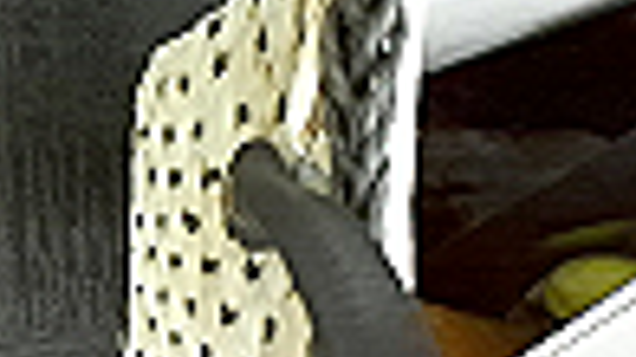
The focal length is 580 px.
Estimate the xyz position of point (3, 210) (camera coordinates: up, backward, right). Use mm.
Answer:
(-22, -402, -232)

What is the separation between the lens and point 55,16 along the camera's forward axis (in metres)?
0.424

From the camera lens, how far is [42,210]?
418mm

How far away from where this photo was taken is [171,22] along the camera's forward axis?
47.7 cm

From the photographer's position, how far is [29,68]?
413 mm

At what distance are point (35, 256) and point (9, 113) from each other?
0.354ft

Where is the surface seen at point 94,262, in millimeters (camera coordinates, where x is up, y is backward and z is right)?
(-66, -441, -178)

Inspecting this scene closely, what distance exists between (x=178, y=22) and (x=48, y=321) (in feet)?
0.859

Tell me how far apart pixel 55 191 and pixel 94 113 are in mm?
68

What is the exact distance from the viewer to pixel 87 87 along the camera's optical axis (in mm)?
437

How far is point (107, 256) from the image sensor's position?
0.446m

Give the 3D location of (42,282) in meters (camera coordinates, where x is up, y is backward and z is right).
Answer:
(-0.079, -0.417, -0.211)

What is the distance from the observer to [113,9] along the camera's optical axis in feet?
1.475

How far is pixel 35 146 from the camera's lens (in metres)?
0.415

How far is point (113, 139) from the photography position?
1.471ft
